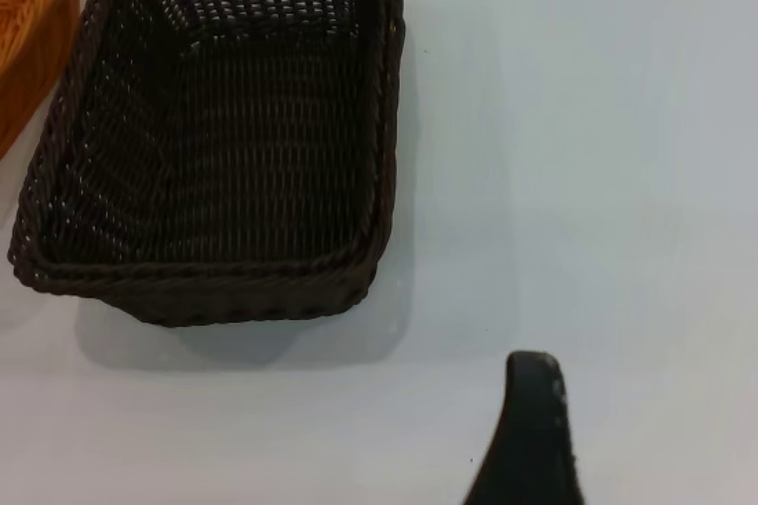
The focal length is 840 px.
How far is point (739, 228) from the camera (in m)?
0.530
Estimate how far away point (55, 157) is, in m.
0.470
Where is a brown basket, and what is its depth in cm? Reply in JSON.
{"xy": [210, 184], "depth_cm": 54.9}
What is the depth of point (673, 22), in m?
0.626
